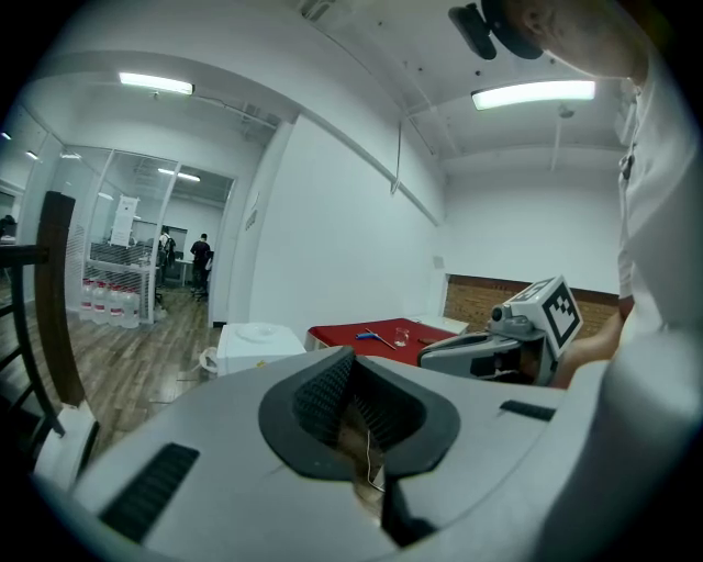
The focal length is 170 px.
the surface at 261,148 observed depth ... 219.4 cm.
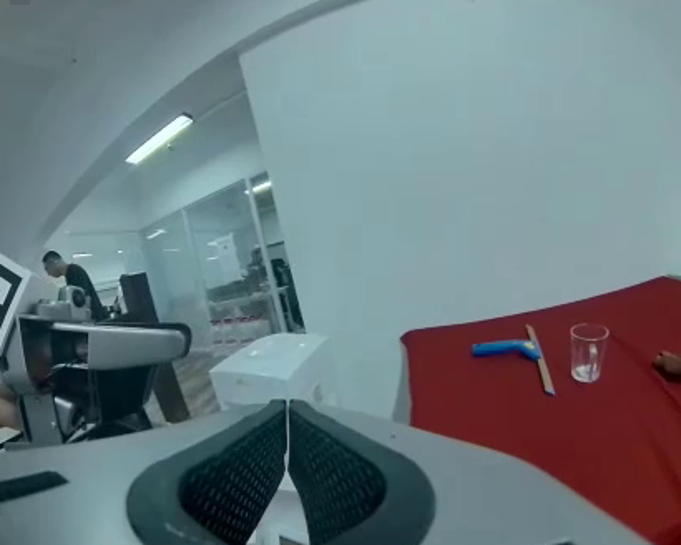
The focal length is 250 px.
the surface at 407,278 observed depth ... 90.5 cm.
